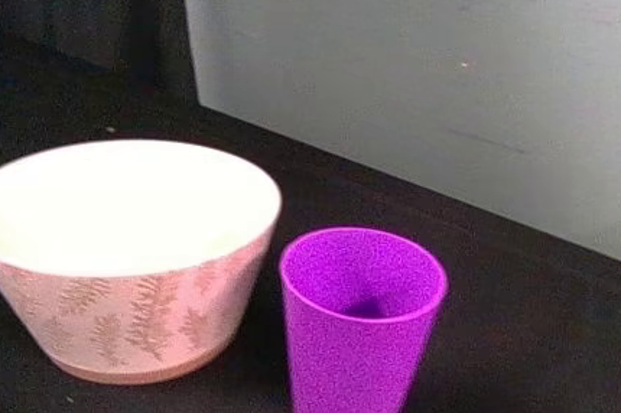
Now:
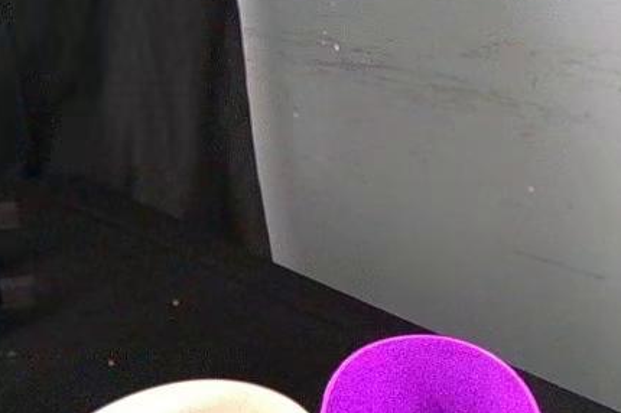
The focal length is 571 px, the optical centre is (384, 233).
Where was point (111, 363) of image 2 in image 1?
hidden
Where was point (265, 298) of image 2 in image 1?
[202, 132]
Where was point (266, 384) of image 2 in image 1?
hidden
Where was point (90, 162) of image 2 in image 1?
[3, 15]
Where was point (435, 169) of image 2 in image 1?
[372, 45]
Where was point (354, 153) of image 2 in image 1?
[291, 28]
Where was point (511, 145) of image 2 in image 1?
[449, 19]
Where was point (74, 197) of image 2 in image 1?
out of view
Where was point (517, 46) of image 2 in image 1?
out of view
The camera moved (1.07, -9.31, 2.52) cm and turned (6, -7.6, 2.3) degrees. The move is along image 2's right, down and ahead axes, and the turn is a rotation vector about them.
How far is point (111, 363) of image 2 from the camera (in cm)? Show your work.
In image 1: hidden, so can't triangulate
Depth: about 44.1 cm
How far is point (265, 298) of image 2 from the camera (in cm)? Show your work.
In image 1: (202, 132)
Lens distortion: small
Without the rotation = (202, 132) rotated by (-6, 7.6, -2.3) degrees = (282, 201)
Disparity in y = 201 - 298 = -97 px
Pixels from centre = 201 - 233 = -32 px
Depth = (focal length * move down - pixels from centre * move ahead) / disparity = (571 * (-9.31) - (-32) * 2.52) / (-97) = (-5316.01 - (-80.64)) / (-97) = -5235.37 / (-97) = 54.0 cm
